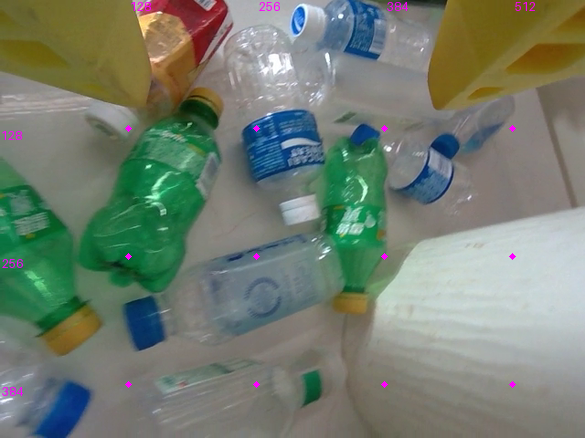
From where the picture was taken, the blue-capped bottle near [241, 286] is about 24.5 centimetres away.
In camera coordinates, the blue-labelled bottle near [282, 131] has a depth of 27.8 centimetres.
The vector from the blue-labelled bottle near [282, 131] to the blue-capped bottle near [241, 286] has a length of 12.2 centimetres.
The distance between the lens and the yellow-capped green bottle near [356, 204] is 31.4 centimetres.
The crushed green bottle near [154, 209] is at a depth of 21.8 centimetres.
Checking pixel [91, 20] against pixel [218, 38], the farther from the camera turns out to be pixel [218, 38].
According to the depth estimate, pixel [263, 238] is 32.0 centimetres from the camera.
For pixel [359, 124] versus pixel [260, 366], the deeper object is pixel [359, 124].
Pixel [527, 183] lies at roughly 58.7 centimetres from the camera.
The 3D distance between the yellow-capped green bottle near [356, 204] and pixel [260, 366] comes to 15.3 centimetres.
